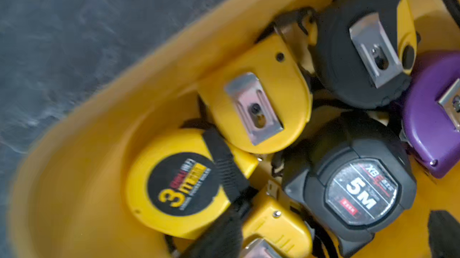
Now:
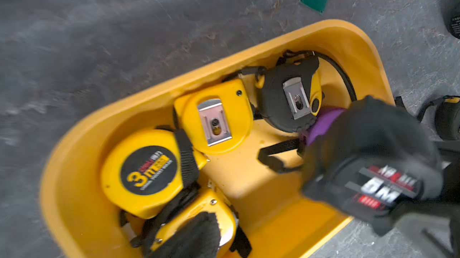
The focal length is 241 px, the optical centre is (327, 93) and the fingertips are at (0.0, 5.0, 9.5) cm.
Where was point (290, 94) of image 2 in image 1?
[364, 47]
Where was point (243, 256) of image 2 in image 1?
out of view
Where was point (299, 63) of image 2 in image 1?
out of view
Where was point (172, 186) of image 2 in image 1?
[219, 201]
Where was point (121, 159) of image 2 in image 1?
[145, 175]
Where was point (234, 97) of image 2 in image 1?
[275, 65]
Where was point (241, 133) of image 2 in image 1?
[296, 119]
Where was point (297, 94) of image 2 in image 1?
[375, 43]
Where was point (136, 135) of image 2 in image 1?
[158, 141]
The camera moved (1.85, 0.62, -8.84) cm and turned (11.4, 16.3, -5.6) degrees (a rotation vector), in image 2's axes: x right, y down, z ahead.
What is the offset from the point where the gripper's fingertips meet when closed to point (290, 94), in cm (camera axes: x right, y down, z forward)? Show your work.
Same point in image 1: (364, 47)
Lens distortion: small
Without the rotation = (364, 47) rotated by (-11.4, -16.3, 5.6) degrees = (297, 96)
Shift in x = 297 − 290 = 7 px, too small to triangulate
Estimated depth ≈ 22.3 cm
Right of the camera = (x − centre x) × depth ÷ focal length = (290 − 327) × 22.3 ÷ 241 = -3.4 cm
Down from the camera = (y − centre y) × depth ÷ focal length = (94 − 93) × 22.3 ÷ 241 = 0.1 cm
From the fingertips = (right, down, depth) − fingertips = (-3.4, 0.1, 22.3) − (0.0, 5.0, 9.5) = (-3.4, -4.9, 12.8) cm
If I closed now, would that point be between the fingertips? no
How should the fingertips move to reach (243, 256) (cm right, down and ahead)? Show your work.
Same point in image 1: out of view, so can't triangulate
Estimated depth ≈ 22.5 cm
Right of the camera ≈ -7.9 cm
Down from the camera ≈ 14.3 cm
From the fingertips = (right, down, depth) − fingertips = (-7.9, 14.3, 22.5) − (0.0, 5.0, 9.5) = (-7.9, 9.3, 13.0) cm
If I closed now, would that point be between the fingertips? no
